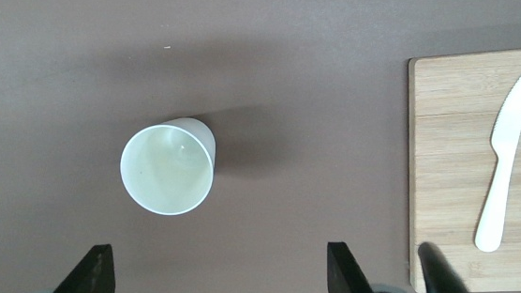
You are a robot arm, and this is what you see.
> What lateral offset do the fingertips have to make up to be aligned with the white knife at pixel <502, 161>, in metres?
Right 0.253 m.
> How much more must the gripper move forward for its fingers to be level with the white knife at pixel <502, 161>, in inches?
6.7 in.
